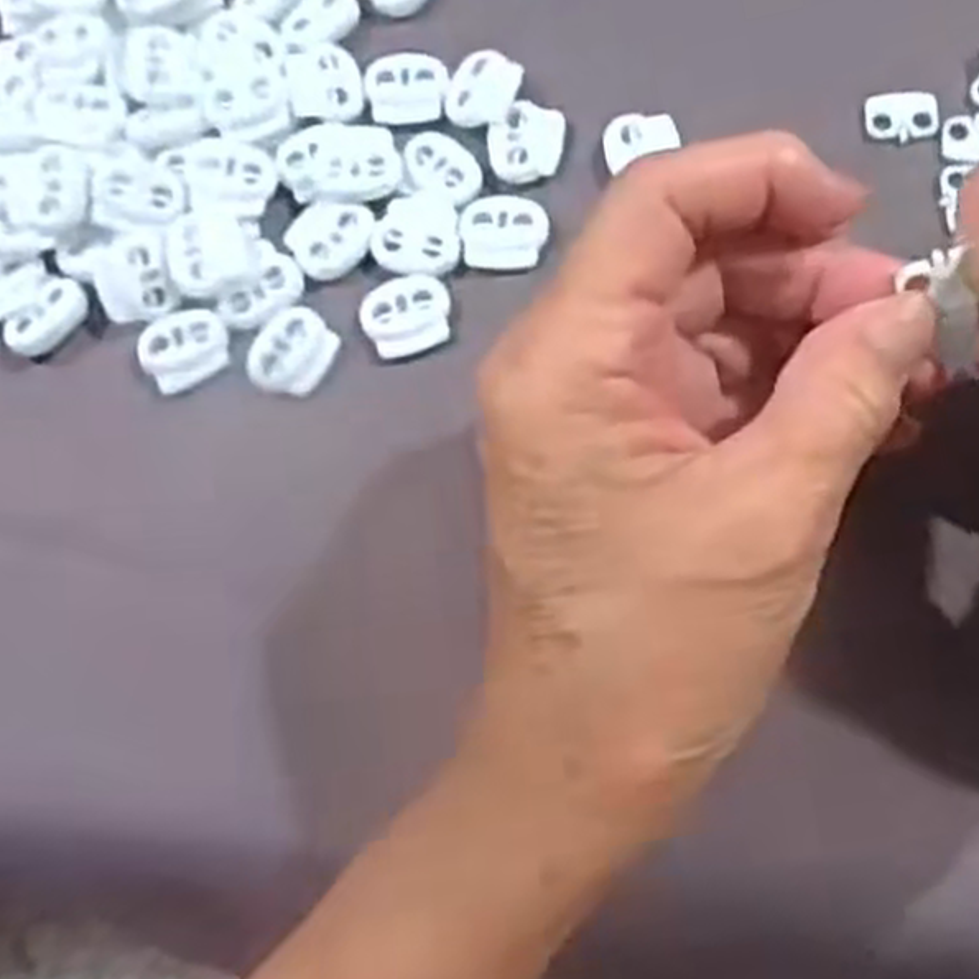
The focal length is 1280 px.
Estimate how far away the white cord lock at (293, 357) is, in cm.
31.5
